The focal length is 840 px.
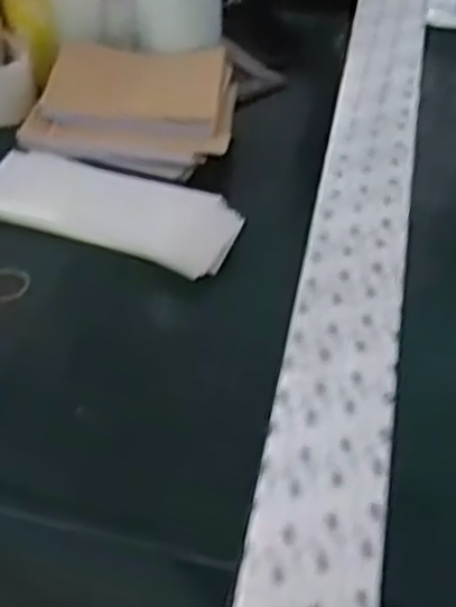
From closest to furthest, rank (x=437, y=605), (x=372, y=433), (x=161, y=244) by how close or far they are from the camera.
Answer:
(x=372, y=433) < (x=161, y=244) < (x=437, y=605)

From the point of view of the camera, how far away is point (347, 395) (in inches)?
22.71

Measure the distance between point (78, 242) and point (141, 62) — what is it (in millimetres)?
274

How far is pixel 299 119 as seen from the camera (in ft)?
3.802

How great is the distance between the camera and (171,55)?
106.5cm

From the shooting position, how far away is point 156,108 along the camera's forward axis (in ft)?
3.404

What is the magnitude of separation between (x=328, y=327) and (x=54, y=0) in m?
0.680

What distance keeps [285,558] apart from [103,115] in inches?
26.08

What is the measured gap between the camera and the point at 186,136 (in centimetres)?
98.7

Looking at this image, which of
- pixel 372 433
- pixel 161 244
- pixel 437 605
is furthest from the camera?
pixel 437 605

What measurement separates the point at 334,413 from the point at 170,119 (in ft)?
1.893

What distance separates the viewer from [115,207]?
95.5cm

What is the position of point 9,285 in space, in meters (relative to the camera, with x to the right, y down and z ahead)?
(-0.233, -0.019, 0.892)

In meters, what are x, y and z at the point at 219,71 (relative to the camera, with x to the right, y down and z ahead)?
(-0.012, -0.289, 1.069)

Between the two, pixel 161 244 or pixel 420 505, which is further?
pixel 420 505

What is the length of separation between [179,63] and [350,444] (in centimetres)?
66.2

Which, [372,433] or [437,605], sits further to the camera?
[437,605]

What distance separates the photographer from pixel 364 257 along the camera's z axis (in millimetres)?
676

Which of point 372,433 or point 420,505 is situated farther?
point 420,505

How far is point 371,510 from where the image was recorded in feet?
1.653

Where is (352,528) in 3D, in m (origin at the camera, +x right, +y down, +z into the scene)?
(0.074, 0.134, 0.499)

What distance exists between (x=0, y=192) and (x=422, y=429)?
2.251 ft

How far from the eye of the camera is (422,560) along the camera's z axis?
3.819ft
